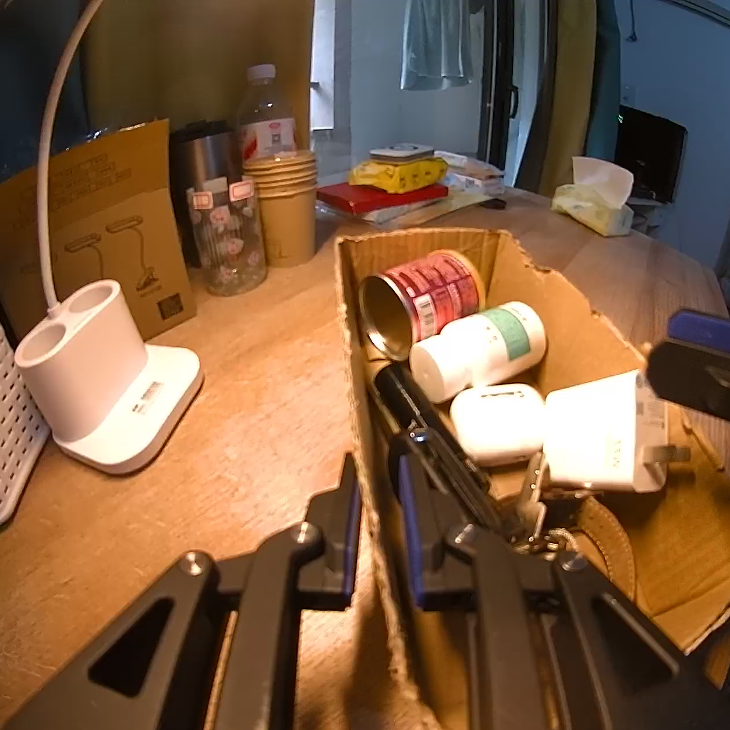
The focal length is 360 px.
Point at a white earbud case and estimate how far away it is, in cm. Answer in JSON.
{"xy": [497, 420], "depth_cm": 16.3}
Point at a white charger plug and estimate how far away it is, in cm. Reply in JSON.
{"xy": [602, 431], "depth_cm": 12.0}
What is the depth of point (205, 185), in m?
0.274
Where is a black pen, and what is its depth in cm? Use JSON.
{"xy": [410, 396], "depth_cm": 17.8}
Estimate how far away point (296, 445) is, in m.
0.185
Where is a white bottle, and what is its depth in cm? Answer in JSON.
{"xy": [479, 350], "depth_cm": 17.8}
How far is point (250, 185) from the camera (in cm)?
25.7
